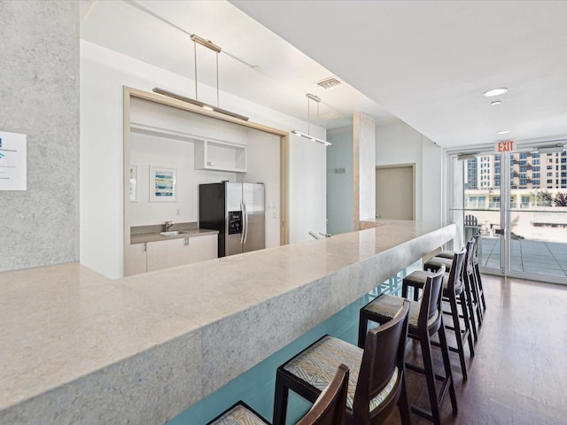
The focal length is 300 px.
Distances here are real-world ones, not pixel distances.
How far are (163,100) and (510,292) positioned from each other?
5351 mm

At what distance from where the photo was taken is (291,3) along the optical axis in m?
1.53

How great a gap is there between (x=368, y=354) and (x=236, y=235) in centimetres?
449

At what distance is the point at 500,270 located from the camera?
521cm

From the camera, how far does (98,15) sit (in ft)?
8.32

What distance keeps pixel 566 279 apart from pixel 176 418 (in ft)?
19.7

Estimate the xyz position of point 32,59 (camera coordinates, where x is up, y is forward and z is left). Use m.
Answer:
(0.63, 1.21, 1.03)

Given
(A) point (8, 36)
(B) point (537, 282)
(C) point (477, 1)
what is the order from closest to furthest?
(A) point (8, 36) < (C) point (477, 1) < (B) point (537, 282)

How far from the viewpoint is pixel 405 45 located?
194 cm

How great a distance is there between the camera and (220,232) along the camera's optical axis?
520cm

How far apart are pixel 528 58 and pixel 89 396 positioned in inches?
116

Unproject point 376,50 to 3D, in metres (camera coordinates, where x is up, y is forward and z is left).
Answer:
(1.10, 2.01, -0.63)

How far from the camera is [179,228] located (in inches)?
210

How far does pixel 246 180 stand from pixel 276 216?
3.83 ft

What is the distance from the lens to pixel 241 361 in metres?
0.84

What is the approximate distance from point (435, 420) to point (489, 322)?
6.80 feet

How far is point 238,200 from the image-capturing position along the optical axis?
5242 mm

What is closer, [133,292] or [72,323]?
[72,323]

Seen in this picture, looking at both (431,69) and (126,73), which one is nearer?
(431,69)

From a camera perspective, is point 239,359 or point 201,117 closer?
point 239,359

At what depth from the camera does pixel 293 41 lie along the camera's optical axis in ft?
6.20

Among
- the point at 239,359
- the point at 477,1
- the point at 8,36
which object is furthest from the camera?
the point at 477,1

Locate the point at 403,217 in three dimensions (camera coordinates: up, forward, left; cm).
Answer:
(-10, 628, -256)
